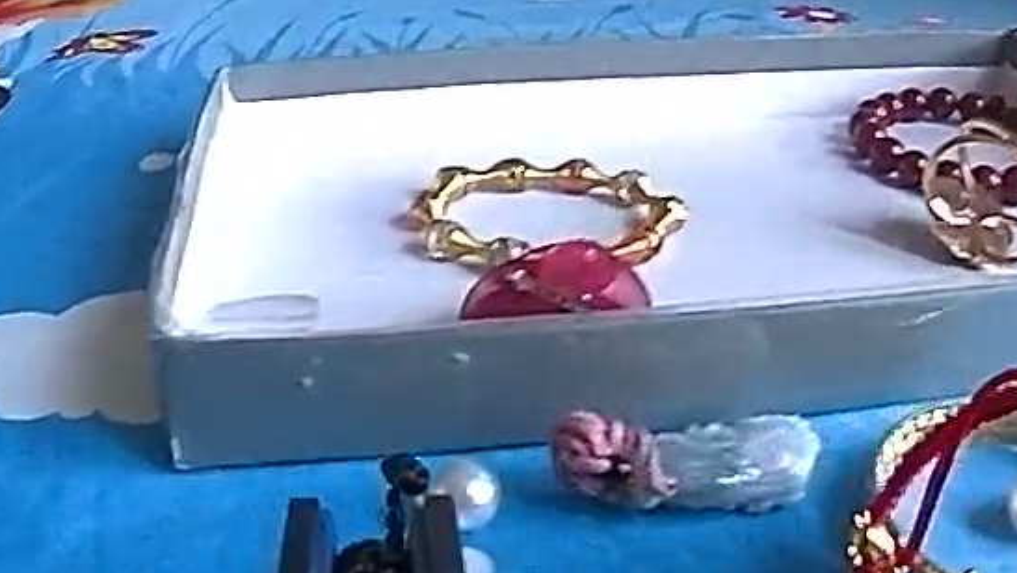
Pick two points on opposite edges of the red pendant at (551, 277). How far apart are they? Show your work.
Real span ≈ 3.7 cm
Endpoints: (474, 283), (636, 272)
Apparent span = √((636 - 474)² + (283 - 272)²) = 162 px
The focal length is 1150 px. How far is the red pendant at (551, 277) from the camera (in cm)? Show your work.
Depth = focal length × real span / apparent span = 1150 × 3.7 / 162 = 26.3 cm
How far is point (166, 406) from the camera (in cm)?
22.9
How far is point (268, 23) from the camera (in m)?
0.514
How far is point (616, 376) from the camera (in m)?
0.229
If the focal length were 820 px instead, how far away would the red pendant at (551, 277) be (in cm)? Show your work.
Depth = focal length × real span / apparent span = 820 × 3.7 / 162 = 18.7 cm
